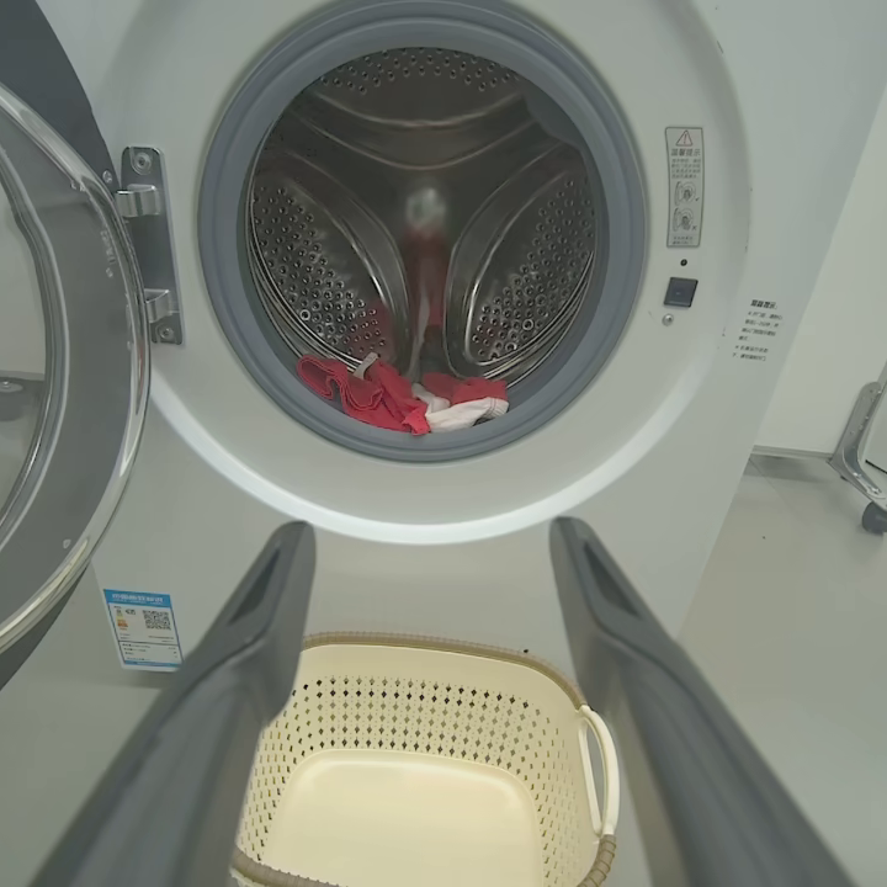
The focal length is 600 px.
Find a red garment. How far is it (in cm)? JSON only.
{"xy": [380, 402], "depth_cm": 48.2}
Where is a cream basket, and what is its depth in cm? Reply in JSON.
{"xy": [424, 777], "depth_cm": 53.6}
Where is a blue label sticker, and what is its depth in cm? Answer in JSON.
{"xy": [144, 630], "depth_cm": 57.4}
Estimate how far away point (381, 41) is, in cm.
35.7
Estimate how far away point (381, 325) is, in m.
0.520
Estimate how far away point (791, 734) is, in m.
0.742
